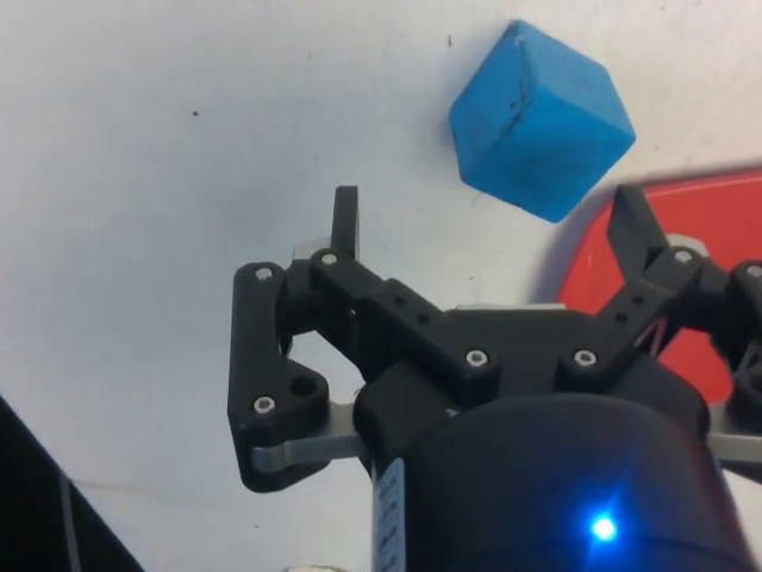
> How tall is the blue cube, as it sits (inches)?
2.1
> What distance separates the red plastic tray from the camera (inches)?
14.4
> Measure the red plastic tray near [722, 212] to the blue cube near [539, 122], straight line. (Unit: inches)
6.1
